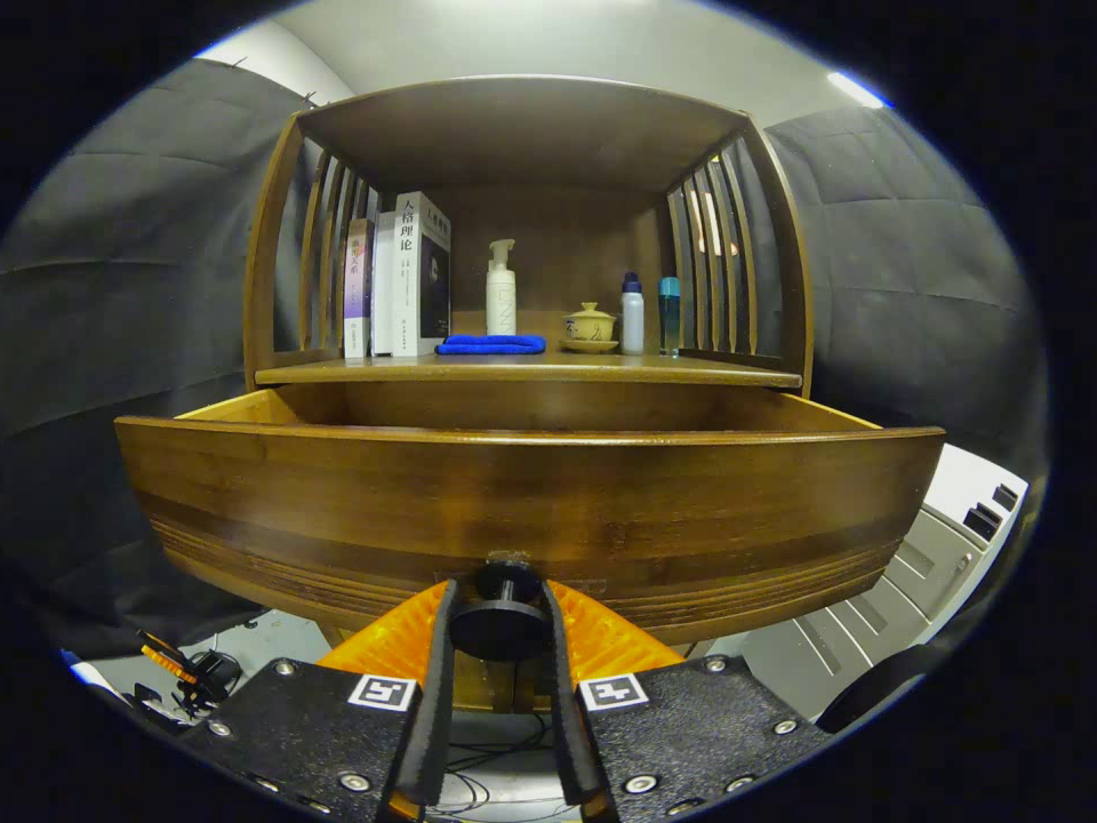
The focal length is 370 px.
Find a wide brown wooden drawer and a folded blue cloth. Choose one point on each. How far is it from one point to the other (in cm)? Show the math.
Wide brown wooden drawer: at (530, 514), depth ≈ 14.1 cm
Folded blue cloth: at (491, 344), depth ≈ 48.5 cm
Offset across the image ≈ 16.5 cm
Depth offset = 48.5 − 14.1 = 34.4 cm
Distance = √(offset across the image² + depth offset²) = √(16.5² + 34.4²) = 38.2 cm
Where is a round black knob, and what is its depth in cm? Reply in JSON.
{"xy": [498, 622], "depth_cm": 10.9}
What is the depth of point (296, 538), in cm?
15.7
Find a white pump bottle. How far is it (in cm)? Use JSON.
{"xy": [501, 288], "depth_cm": 50.5}
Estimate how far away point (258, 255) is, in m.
0.277
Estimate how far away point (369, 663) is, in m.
0.077
